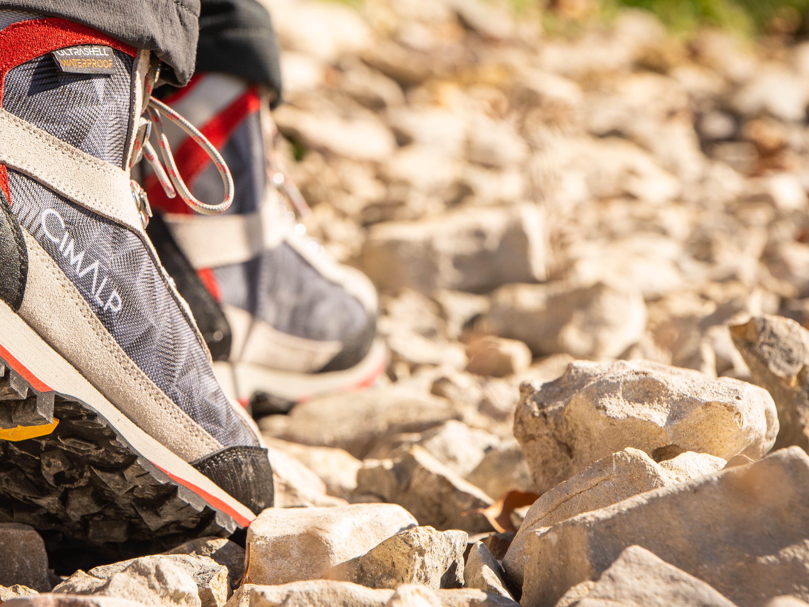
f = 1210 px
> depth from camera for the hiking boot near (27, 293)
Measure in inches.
Close to 22.1 in.
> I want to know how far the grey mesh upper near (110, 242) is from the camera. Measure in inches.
Depth: 24.0 in.
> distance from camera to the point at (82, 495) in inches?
Close to 23.6 in.
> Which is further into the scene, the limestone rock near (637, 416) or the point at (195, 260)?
The point at (195, 260) sits farther back.
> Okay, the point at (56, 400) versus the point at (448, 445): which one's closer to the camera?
That's the point at (56, 400).
